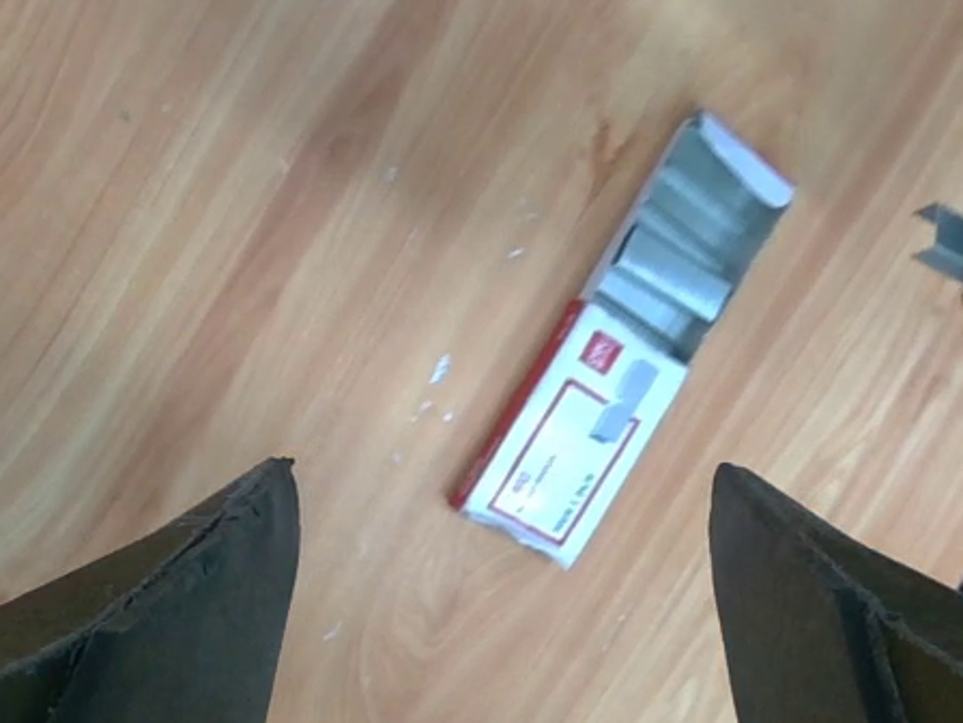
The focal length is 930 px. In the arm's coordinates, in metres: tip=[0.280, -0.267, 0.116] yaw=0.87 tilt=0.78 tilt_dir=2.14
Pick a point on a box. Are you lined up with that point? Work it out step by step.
Box: at (562, 442)
Where the gripper would land if lowered straight down: (388, 379)
Offset right in the image ≈ 0.047 m
Offset up in the image ≈ -0.018 m
Image right, in the arm's axes = (cos(yaw), sin(yaw)) = (cos(0.87), sin(0.87)) = (0.645, 0.764)
Image up, in the arm's axes = (-sin(yaw), cos(yaw)) = (-0.764, 0.645)
Move = offset right × image right + offset up × image up = 0.047 × (0.645, 0.764) + (-0.018) × (-0.764, 0.645) = (0.044, 0.024) m
New position = tip + move = (0.280, -0.267) + (0.044, 0.024) = (0.324, -0.243) m
Length of the move = √(0.044² + 0.024²) = 0.050 m
Lined up (within 0.02 m)? 0.050 ≥ 0.02, so no
